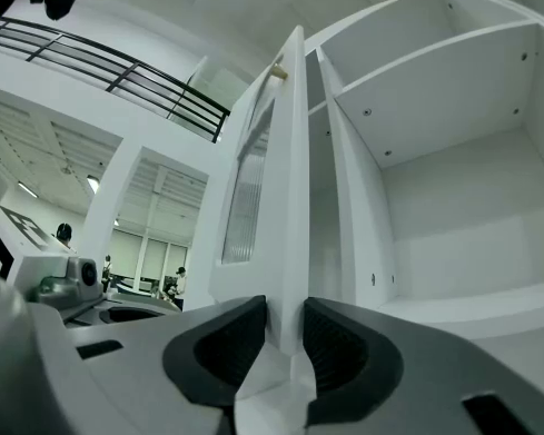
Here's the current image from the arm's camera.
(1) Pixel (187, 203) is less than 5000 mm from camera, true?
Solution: Yep.
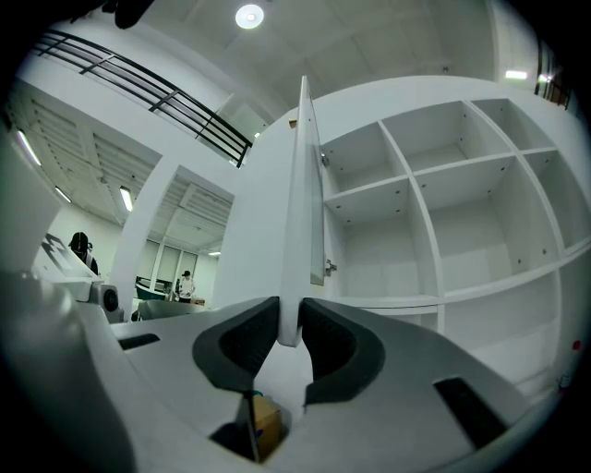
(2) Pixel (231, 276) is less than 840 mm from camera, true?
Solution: Nope.
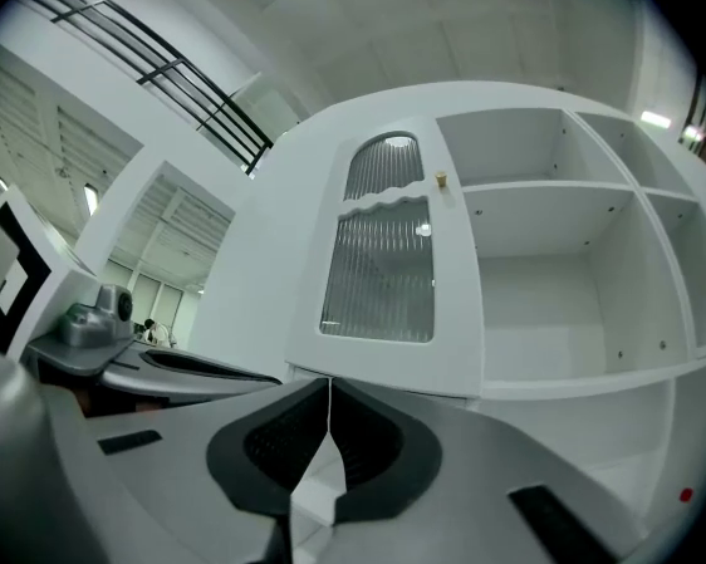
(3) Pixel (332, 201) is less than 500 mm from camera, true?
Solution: Yep.
